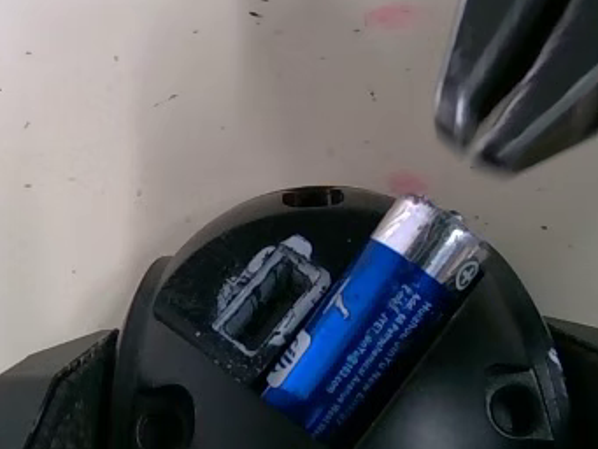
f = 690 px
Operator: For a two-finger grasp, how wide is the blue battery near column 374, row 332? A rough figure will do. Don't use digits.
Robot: one centimetre
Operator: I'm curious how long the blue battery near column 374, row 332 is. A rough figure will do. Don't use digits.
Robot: three centimetres
